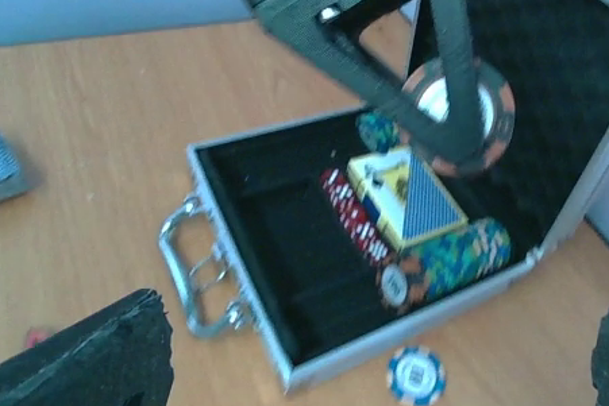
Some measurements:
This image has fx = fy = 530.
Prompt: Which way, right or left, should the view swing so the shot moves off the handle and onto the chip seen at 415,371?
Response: right

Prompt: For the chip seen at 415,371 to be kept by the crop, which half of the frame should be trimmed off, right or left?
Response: left

